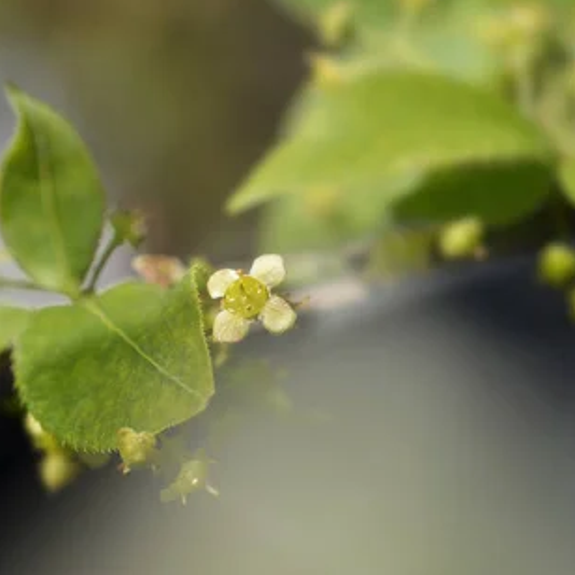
Question: Find the distance between the small white flower and the camera. Give it in centimeters.
Answer: approx. 19.1 centimeters

